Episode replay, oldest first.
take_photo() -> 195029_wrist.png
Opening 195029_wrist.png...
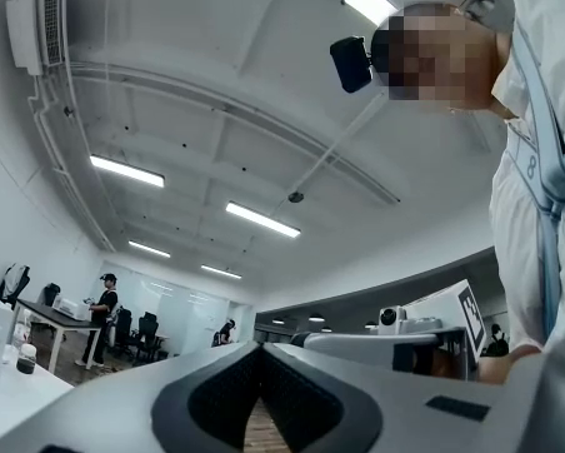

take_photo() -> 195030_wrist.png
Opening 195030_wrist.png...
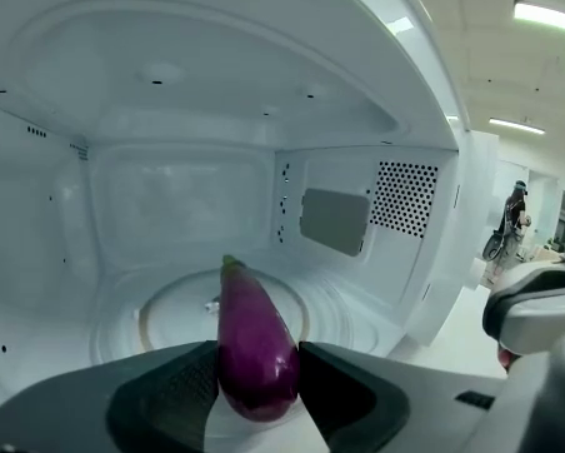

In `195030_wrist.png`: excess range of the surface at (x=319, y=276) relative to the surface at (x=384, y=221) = 7 cm
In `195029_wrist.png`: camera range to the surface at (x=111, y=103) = 189 cm
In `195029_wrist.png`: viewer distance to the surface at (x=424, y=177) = 248 cm
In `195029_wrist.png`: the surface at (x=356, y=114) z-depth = 197 cm
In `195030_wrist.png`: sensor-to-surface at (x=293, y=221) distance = 32 cm
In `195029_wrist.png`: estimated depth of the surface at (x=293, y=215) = 382 cm
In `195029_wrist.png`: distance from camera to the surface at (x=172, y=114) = 220 cm
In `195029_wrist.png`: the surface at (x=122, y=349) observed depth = 294 cm
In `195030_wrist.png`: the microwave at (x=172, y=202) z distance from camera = 25 cm
